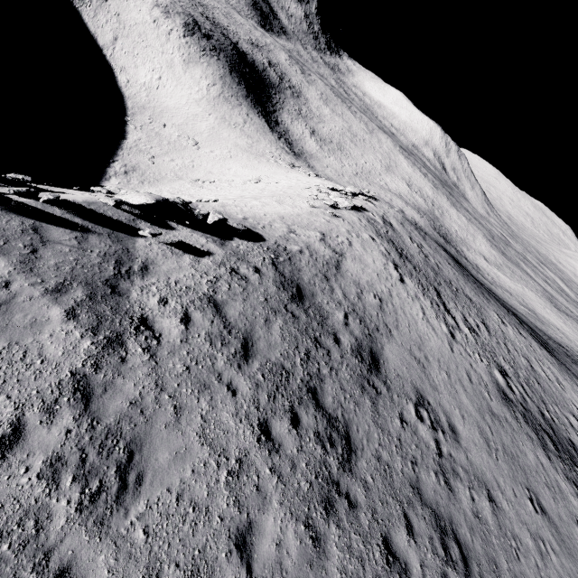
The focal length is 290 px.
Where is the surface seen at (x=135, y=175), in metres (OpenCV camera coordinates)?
(-22.18, -16.32, 41.62)

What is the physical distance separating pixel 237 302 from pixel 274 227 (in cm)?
887

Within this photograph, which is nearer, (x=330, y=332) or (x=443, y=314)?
(x=330, y=332)

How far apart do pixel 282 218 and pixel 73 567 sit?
18.0 m

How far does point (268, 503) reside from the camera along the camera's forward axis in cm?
623

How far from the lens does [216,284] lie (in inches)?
391

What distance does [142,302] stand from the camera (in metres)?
8.07

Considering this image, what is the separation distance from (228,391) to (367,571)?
197 inches

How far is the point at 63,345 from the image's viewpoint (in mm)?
6117

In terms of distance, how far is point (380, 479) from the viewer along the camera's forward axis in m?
8.21

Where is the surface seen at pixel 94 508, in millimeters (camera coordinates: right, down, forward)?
(-3207, 3623, 4762)

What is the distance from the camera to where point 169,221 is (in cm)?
1205

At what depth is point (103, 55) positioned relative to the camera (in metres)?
56.4

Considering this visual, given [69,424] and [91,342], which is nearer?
[69,424]

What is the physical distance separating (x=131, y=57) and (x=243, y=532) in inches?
3157

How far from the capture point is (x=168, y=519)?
518cm

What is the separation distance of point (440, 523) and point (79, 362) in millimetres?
10433

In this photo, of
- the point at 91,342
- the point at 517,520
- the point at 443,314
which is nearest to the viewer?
the point at 91,342

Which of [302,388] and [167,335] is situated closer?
[167,335]

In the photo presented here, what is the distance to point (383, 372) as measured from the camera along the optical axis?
1162 cm

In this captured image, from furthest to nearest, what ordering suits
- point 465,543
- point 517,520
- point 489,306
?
point 489,306 → point 517,520 → point 465,543

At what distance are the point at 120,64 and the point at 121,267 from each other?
71.6 m

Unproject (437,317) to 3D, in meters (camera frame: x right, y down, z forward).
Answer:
(9.65, 1.85, 18.77)
